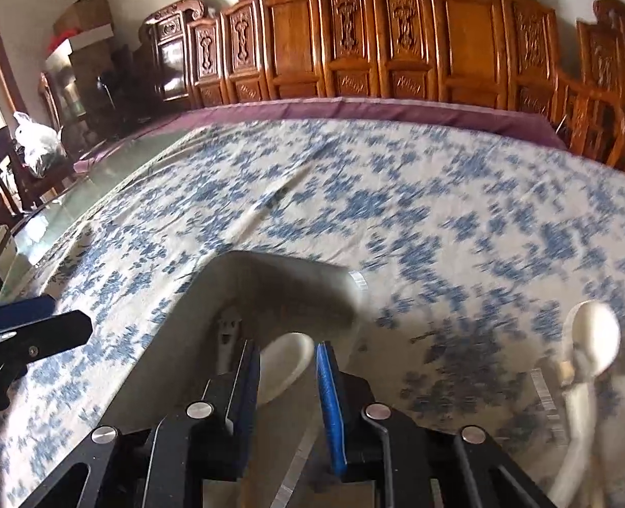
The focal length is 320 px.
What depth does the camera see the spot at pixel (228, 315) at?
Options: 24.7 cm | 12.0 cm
24.7 cm
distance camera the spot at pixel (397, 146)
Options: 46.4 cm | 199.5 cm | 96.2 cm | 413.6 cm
46.4 cm
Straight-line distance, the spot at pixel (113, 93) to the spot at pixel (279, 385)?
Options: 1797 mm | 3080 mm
1797 mm
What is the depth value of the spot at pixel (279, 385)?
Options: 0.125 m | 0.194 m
0.194 m
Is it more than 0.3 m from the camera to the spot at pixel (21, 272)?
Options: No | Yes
Yes
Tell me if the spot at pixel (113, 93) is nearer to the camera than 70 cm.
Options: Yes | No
No
